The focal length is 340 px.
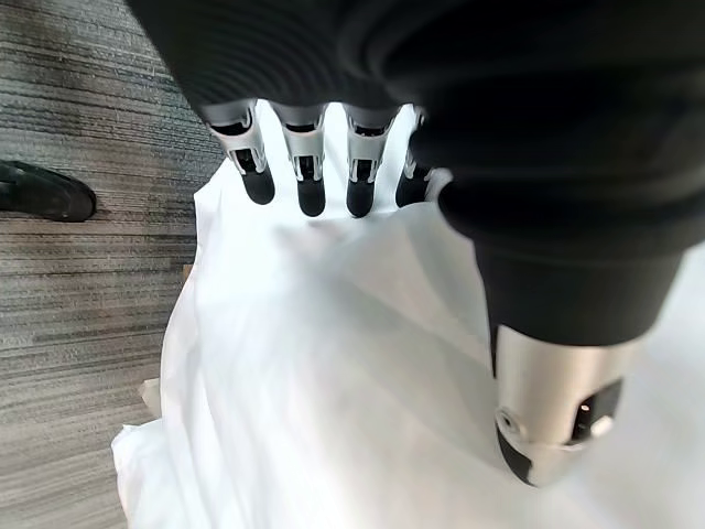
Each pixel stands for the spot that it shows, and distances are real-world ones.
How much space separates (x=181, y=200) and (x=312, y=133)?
49.1 cm

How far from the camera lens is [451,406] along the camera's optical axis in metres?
0.096

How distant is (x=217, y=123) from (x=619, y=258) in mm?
114

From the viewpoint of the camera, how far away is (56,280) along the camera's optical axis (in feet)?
1.629

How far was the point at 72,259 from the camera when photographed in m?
0.495

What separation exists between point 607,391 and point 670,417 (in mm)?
32

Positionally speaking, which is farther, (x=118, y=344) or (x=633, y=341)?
(x=118, y=344)

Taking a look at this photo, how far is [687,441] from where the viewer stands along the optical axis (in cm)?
8.0

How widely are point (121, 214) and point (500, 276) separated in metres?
0.584

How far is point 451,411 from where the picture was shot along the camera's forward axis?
96 mm

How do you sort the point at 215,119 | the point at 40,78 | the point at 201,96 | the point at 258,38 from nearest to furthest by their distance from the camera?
1. the point at 258,38
2. the point at 201,96
3. the point at 215,119
4. the point at 40,78

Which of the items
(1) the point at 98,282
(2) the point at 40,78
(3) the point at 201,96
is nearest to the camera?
(3) the point at 201,96

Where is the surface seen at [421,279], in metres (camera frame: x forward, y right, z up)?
(0.115, 0.020, 0.002)

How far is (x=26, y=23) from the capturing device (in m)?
0.385

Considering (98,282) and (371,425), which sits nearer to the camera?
(371,425)

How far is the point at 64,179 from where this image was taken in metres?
0.445

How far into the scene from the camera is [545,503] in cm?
8.2

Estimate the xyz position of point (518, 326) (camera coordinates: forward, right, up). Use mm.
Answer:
(65, 30, -8)

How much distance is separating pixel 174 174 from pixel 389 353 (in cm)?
52.9

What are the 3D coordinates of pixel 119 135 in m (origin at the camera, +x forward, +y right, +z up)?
(0.466, -0.324, 0.201)

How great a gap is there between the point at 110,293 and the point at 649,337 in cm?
64.1

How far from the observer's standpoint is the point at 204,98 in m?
0.080

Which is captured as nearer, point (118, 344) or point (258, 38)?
point (258, 38)
